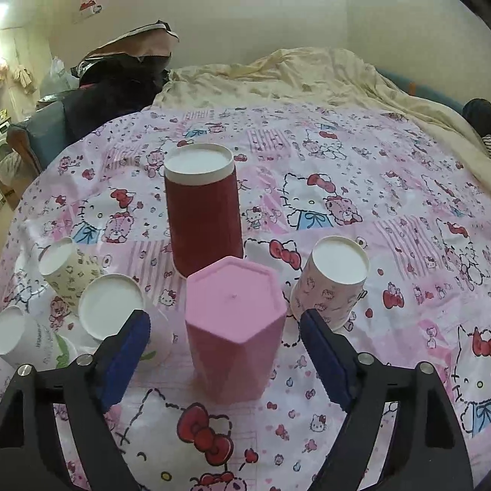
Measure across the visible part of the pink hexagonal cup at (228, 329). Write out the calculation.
Actual size ≈ 4.6 cm
Edges: (187, 337), (285, 320)
Apparent size = sqrt((285 - 187)^2 + (337 - 320)^2) = 99 px
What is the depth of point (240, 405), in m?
0.160
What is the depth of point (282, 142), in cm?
43.4
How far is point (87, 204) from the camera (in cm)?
33.1
